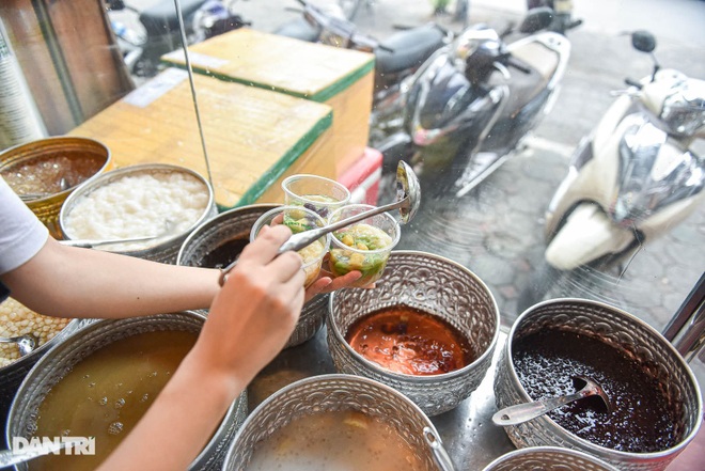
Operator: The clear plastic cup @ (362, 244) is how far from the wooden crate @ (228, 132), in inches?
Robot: 23.8
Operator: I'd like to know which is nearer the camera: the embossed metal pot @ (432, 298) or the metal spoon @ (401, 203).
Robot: metal spoon
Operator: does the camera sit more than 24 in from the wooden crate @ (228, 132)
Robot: yes
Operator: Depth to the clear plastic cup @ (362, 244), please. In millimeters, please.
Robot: 684
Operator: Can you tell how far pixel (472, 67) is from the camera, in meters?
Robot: 1.635
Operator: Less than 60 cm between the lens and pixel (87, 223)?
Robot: no
